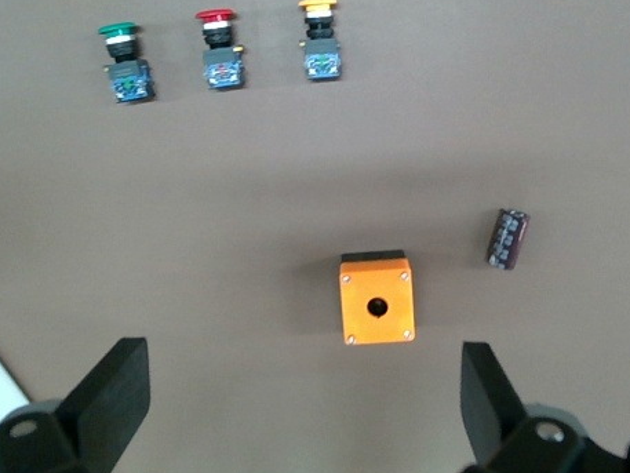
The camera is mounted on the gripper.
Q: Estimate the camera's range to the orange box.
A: 542 millimeters from the camera.
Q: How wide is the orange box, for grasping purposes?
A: Looks like 75 millimeters.
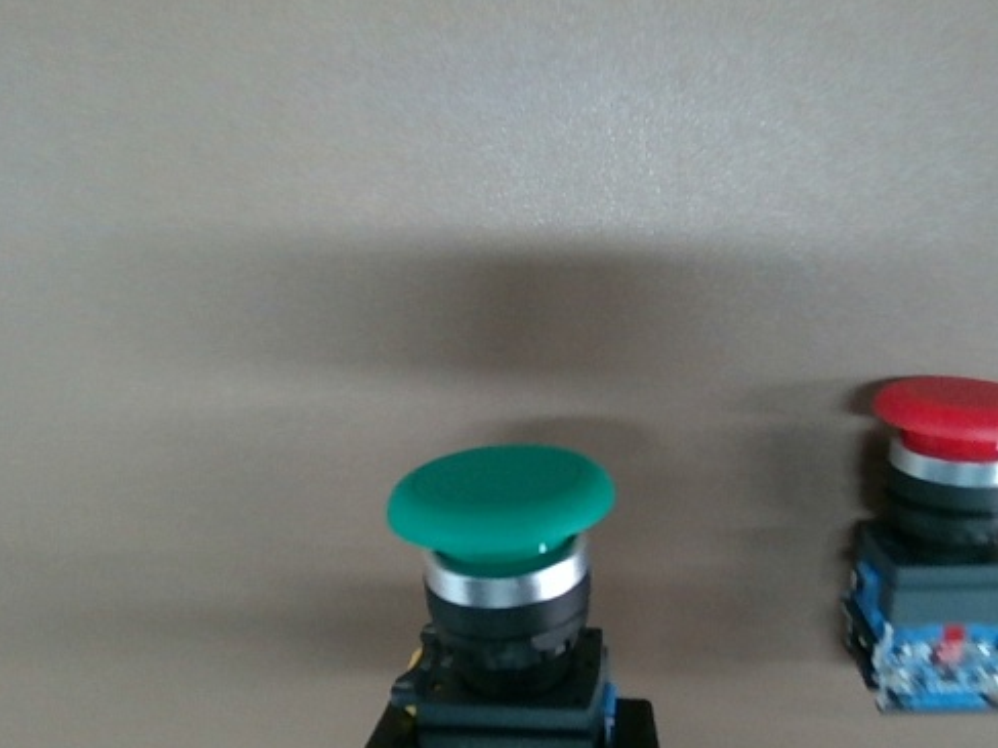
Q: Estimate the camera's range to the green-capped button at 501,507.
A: 129 millimeters from the camera.
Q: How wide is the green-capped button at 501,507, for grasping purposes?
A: Looks like 37 millimeters.
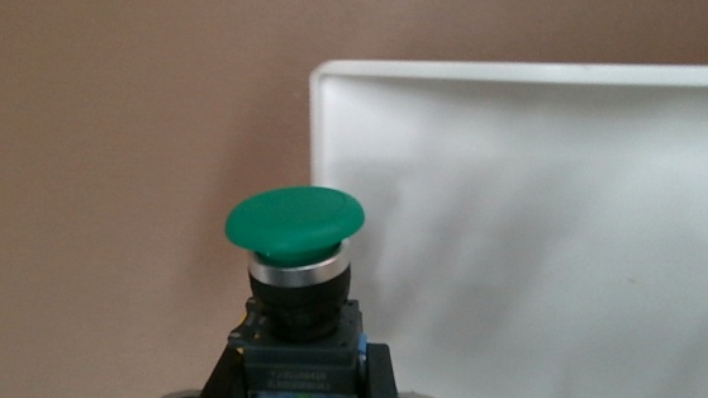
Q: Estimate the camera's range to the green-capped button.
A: 132 millimeters from the camera.
